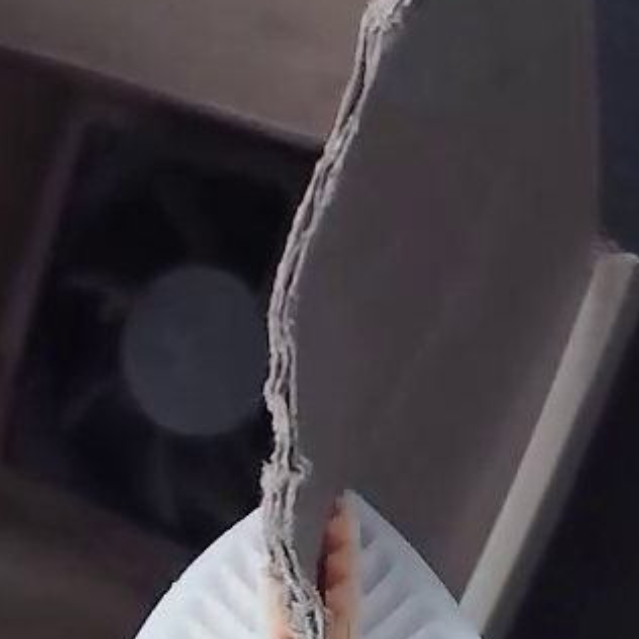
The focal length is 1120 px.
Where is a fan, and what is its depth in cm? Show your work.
Position in the image: (185, 350)
Endpoints: (123, 511), (196, 142)
Span in pixels = √((196 - 123)² + (511 - 142)²) = 376 px
True span ≈ 10.0 cm
Depth = focal length · true span / span in pixels = 1120 · 10.0 / 376 = 29.8 cm
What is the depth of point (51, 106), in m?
0.29
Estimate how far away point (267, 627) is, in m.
0.12
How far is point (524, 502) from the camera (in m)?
0.18
